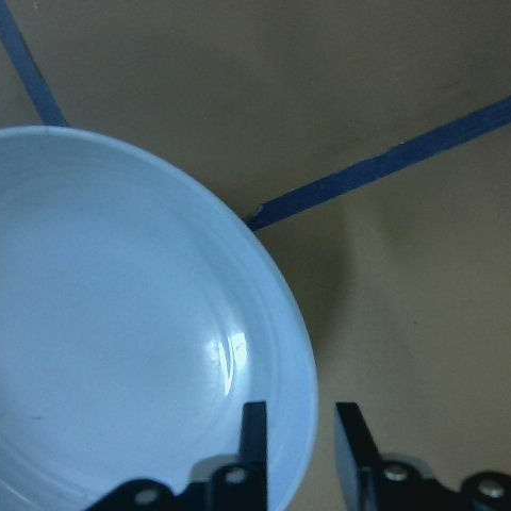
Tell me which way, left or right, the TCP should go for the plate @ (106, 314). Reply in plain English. To center on the plate @ (106, 314), the arm must translate left.
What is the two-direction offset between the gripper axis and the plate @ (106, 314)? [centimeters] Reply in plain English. In the tool frame, pointing the fingers straight at the plate @ (106, 314) calls for a shift of 8.3 centimeters to the left and 2.6 centimeters up.
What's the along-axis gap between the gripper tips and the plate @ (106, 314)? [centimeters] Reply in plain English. For the fingertips to be even with the plate @ (106, 314), the arm must advance 6.6 centimeters.
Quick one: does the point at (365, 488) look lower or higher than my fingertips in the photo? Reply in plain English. In the photo, the point at (365, 488) appears lower than the fingertips.
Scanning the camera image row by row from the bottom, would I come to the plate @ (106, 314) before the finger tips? No.
